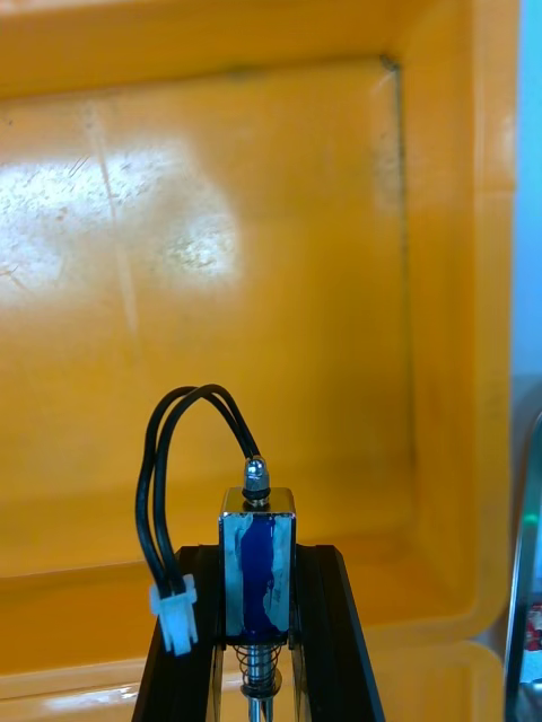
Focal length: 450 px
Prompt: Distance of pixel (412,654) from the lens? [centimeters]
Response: I'd say 22.3 centimeters.

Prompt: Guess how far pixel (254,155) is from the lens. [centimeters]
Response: The depth is 22.5 centimeters.

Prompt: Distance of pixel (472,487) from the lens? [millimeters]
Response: The camera is 203 millimeters from pixel (472,487).

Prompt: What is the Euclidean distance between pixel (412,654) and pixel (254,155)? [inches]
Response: Just about 10.5 inches.

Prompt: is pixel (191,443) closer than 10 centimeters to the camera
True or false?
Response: False.

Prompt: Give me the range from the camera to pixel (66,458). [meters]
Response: About 0.260 meters.

